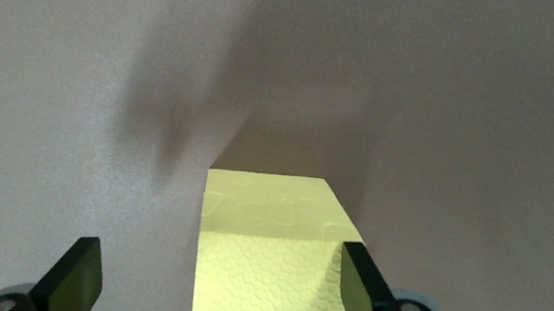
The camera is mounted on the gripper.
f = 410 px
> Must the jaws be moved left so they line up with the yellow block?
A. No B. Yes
A
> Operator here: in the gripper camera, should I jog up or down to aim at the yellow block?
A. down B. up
B
